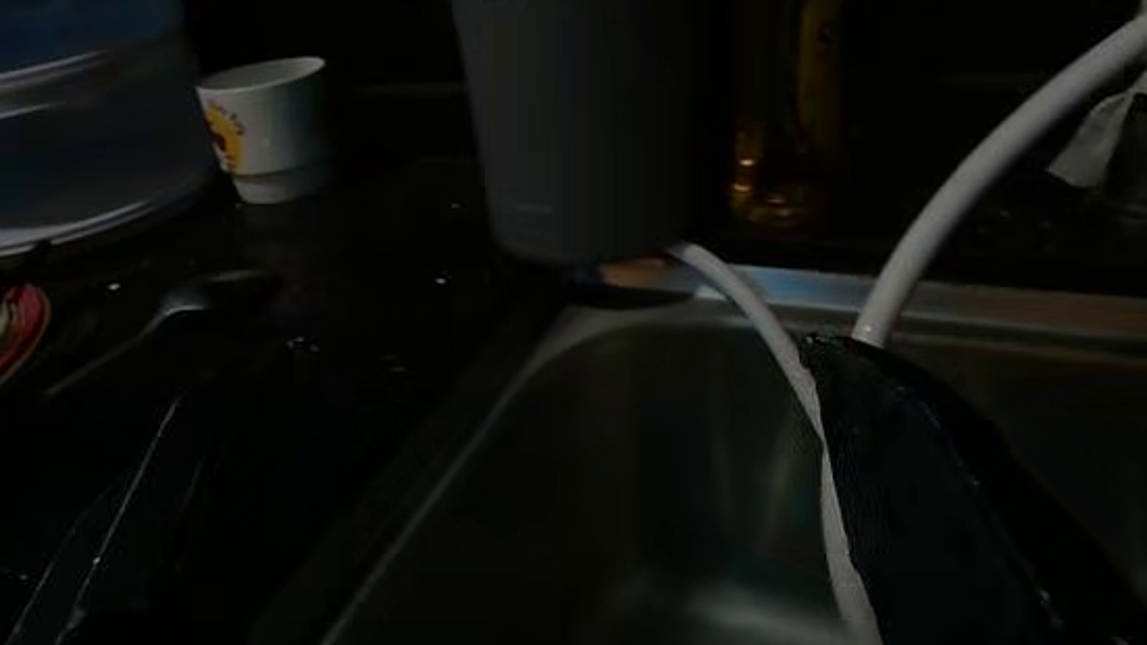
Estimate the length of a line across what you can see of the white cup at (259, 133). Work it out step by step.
Actual size: about 7.3 cm
Opposite edges: (214, 139), (324, 125)
Size in pixels = sqrt((324 - 214)^2 + (139 - 125)^2) = 111 px
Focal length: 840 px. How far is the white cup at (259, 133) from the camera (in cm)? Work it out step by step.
Depth = focal length * actual size / size in pixels = 840 * 7.3 / 111 = 55.2 cm
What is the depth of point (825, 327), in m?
0.399
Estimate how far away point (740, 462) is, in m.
0.430
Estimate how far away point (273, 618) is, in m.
0.263
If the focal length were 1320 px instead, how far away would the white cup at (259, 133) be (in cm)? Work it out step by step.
Depth = focal length * actual size / size in pixels = 1320 * 7.3 / 111 = 86.8 cm
